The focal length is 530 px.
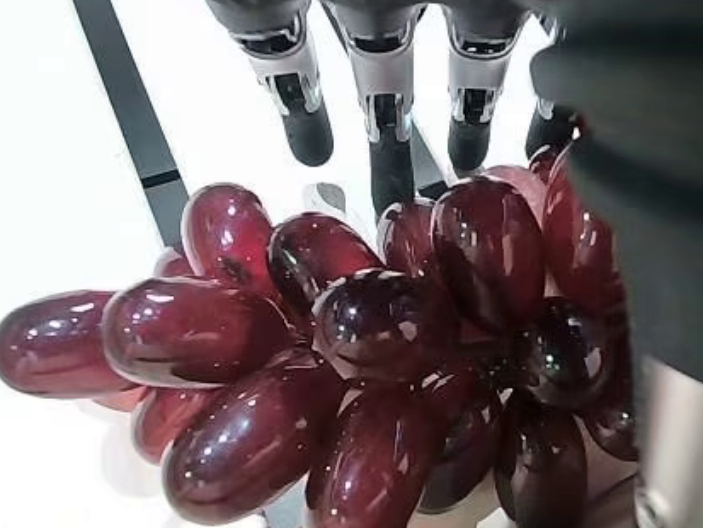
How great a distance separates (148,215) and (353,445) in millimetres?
93

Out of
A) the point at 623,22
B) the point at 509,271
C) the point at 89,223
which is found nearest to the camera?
the point at 623,22

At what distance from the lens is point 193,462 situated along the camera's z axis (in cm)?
8.7

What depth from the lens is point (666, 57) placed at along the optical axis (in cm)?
4.4

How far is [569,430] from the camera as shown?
0.09 meters

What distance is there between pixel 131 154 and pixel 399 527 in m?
0.12

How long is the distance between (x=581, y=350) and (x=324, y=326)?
0.04 m

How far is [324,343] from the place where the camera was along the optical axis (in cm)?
9.1

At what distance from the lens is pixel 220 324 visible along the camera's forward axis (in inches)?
3.82

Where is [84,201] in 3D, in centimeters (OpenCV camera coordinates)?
(-6.8, -1.5, 15.1)

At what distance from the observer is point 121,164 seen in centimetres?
15.6

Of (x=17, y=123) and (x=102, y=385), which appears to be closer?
(x=102, y=385)

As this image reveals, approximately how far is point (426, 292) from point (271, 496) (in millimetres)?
43

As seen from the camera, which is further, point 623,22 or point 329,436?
point 329,436

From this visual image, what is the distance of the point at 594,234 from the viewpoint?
8.8cm

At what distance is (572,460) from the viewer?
93 mm

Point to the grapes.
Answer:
(368, 367)

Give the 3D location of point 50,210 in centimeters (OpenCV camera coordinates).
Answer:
(-7.5, -1.3, 14.9)
